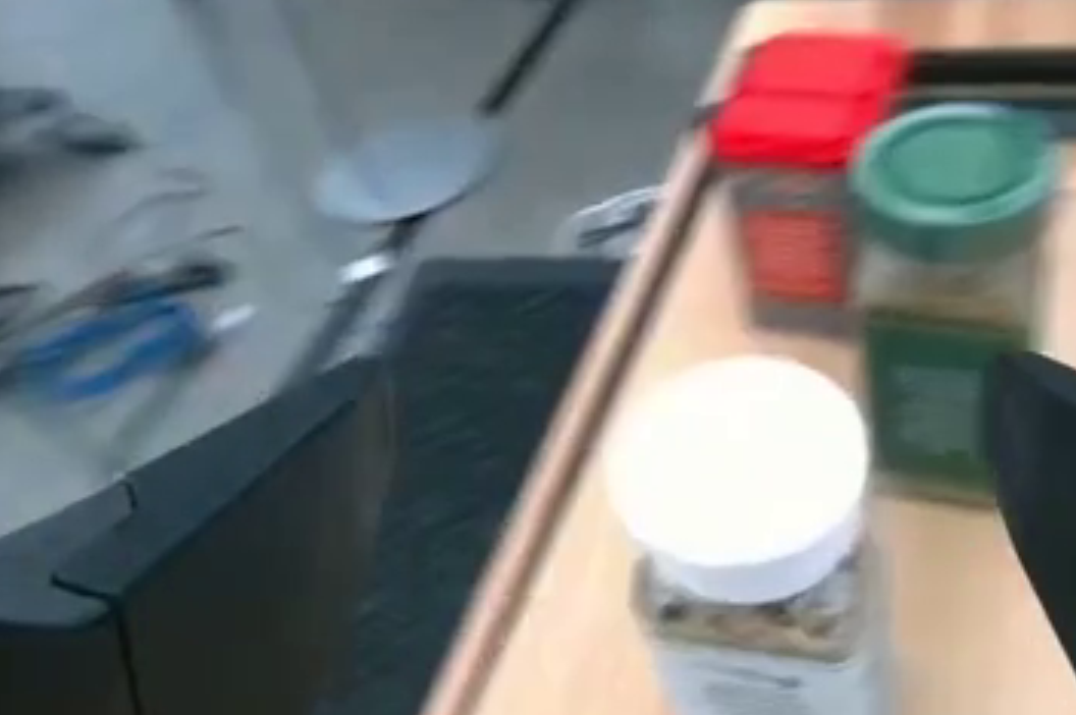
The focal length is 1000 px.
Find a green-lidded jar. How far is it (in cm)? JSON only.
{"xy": [958, 160], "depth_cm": 22.6}
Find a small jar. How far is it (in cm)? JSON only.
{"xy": [741, 444], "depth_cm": 17.7}
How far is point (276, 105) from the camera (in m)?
2.52
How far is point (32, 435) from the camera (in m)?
1.76
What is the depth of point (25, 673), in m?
0.05
